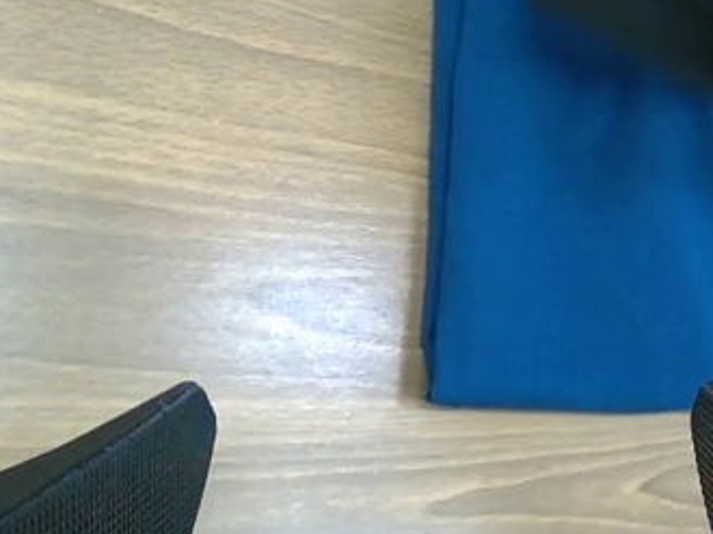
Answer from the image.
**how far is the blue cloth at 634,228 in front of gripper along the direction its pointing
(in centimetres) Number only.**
15.3

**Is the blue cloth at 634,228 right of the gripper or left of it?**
right

